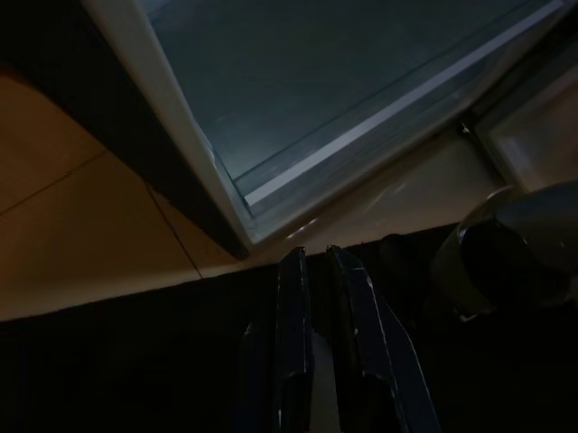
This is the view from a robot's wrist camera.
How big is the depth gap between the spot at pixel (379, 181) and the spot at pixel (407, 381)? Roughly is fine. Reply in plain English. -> It's 606 millimetres deeper.
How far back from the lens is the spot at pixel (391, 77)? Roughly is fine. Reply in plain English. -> I'd say 414 millimetres.
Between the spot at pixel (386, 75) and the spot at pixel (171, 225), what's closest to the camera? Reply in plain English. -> The spot at pixel (386, 75) is nearer.
